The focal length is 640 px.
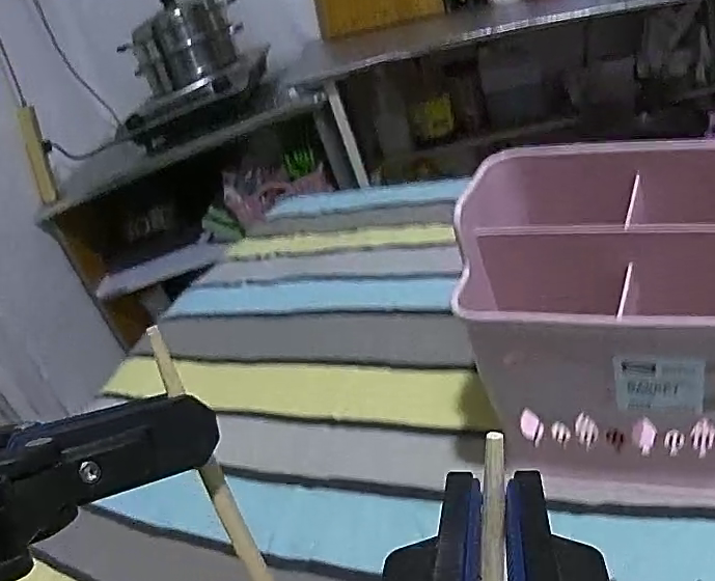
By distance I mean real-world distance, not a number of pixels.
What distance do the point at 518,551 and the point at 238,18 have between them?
5.704 feet

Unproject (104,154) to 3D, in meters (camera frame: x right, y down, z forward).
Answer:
(-0.666, -0.352, 1.543)

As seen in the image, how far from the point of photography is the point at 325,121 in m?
1.28

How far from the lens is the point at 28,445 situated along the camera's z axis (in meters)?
0.13

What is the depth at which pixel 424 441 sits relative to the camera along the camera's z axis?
361mm

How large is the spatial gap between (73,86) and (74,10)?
22.9 centimetres

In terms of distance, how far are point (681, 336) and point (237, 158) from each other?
1.32 meters

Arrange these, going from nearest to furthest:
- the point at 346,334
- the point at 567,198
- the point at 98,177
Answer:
the point at 567,198 < the point at 346,334 < the point at 98,177

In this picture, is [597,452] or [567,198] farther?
[567,198]

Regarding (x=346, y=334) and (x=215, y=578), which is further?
(x=346, y=334)

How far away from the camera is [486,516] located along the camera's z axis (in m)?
0.12

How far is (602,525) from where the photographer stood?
0.883 ft

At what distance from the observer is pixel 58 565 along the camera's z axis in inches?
15.05

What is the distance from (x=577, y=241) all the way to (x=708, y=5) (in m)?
1.52

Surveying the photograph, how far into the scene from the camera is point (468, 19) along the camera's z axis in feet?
4.33

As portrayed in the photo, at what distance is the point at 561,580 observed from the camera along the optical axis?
8.2 centimetres

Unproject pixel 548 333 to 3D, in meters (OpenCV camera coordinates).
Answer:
(0.077, 0.017, 0.251)
